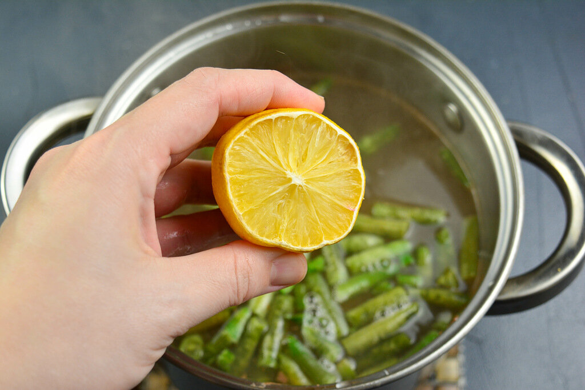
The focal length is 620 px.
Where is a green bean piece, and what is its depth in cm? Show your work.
Position in the image: (377, 330)
Edge pixels: (345, 349), (417, 306)
Size in the image = √((417 - 345)² + (349 - 306)²) = 84 px
Real size ≈ 4.2 cm
Depth = focal length × real size / size in the image = 620 × 4.2 / 84 = 31.0 cm
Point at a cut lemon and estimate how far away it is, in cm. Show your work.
Position in the image: (288, 179)
Edge pixels: (213, 154), (361, 203)
Size in the image = √((361 - 213)² + (203 - 154)²) = 156 px
Real size ≈ 5.6 cm
Depth = focal length × real size / size in the image = 620 × 5.6 / 156 = 22.3 cm
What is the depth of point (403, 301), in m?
0.32
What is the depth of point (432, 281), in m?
0.32
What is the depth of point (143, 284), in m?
0.19
